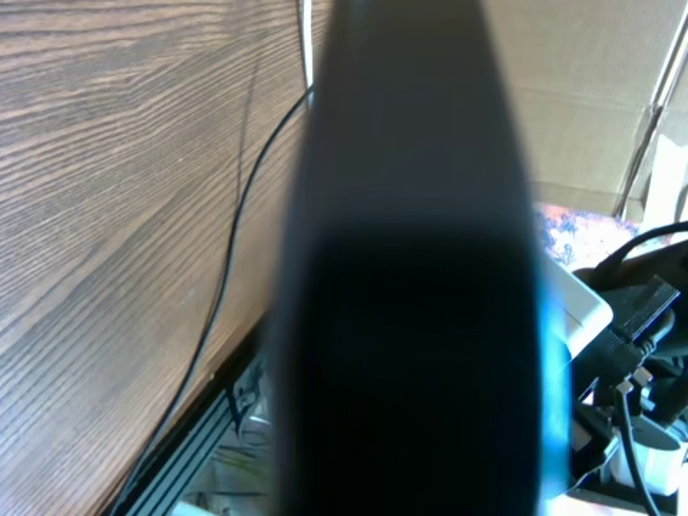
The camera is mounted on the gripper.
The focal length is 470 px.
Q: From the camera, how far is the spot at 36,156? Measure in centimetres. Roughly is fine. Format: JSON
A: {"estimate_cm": 27}
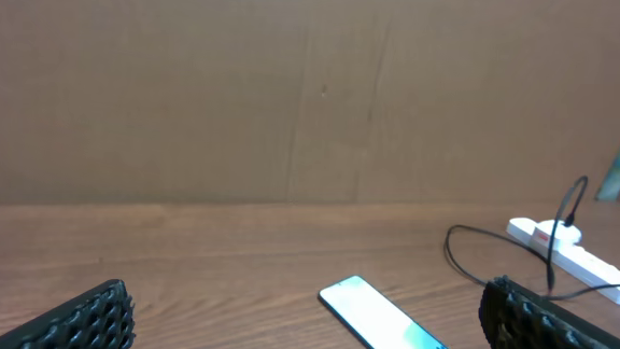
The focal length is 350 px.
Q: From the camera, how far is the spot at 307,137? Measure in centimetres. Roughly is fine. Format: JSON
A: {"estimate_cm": 66}
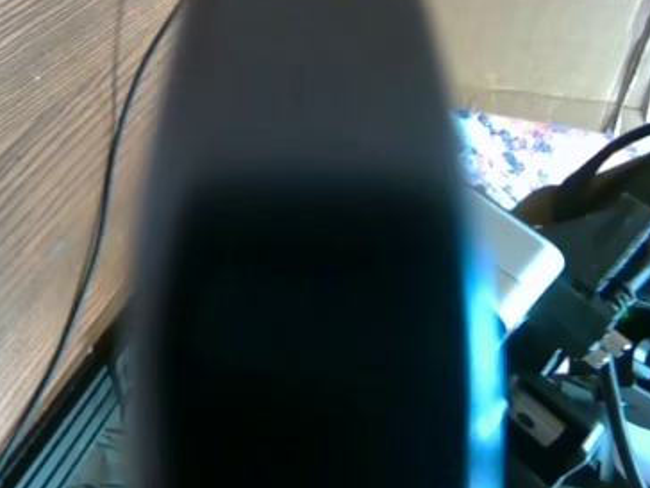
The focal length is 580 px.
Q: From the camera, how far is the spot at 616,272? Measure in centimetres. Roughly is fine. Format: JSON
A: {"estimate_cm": 19}
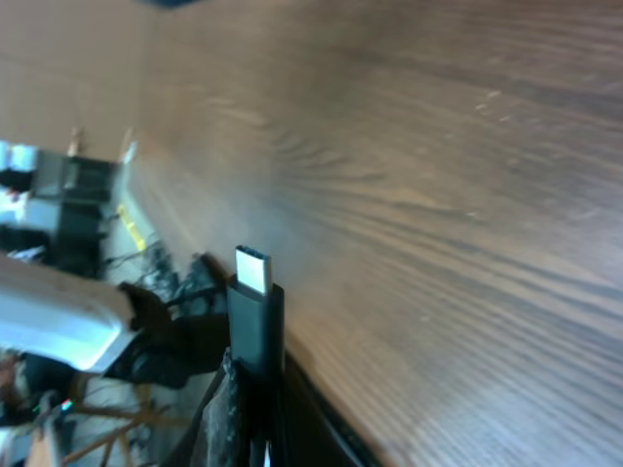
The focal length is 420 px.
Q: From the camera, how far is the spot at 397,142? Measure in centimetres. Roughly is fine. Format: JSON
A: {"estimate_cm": 35}
